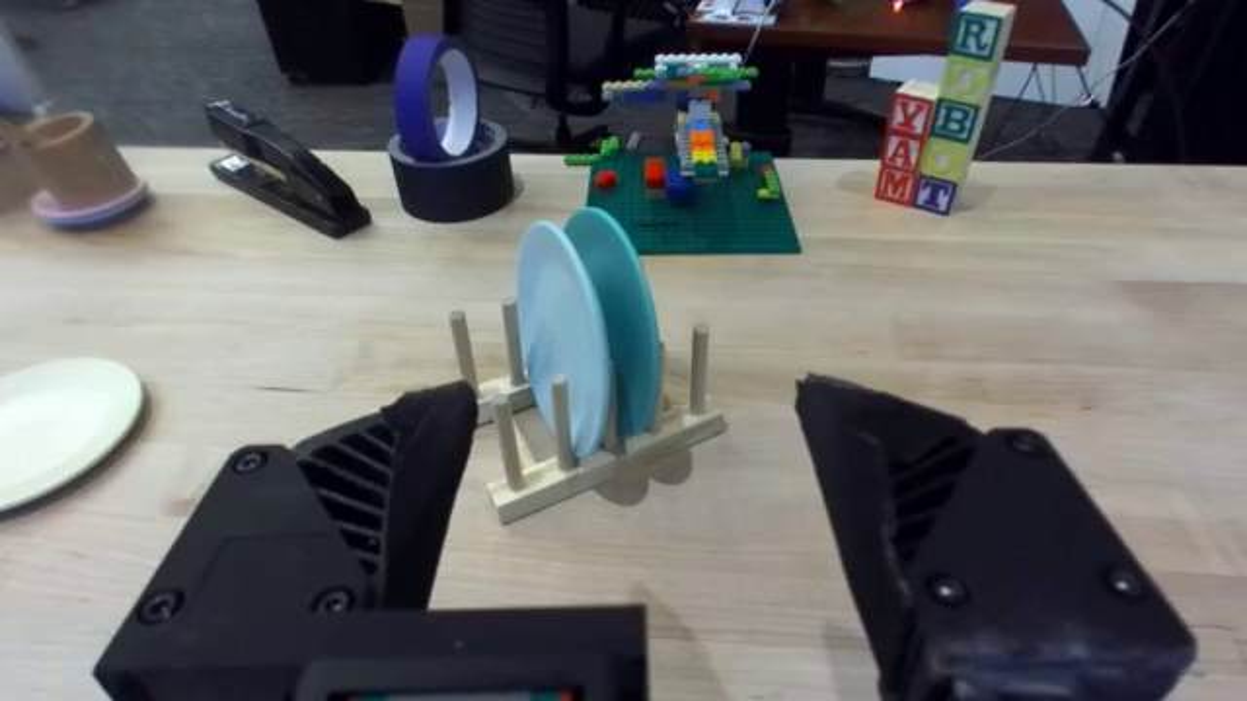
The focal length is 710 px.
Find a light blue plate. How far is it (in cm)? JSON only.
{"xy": [556, 300], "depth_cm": 33.3}
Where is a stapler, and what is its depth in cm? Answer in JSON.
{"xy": [269, 166], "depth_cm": 56.6}
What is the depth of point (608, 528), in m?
0.34
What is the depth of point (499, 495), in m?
0.34
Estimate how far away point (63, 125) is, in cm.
54.6
